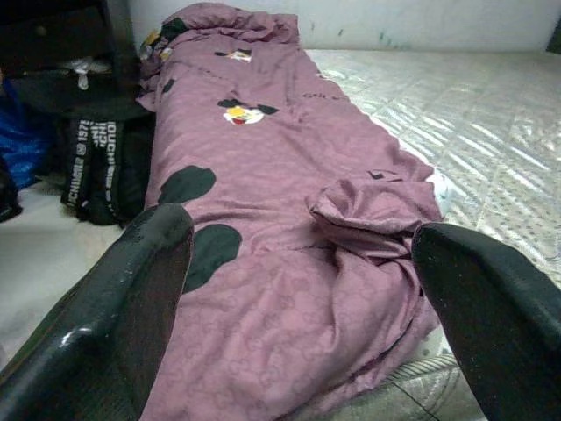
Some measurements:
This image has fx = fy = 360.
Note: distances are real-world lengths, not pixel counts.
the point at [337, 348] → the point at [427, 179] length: 34 centimeters.
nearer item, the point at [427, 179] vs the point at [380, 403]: The point at [380, 403].
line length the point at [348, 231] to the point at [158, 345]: 27 centimeters.
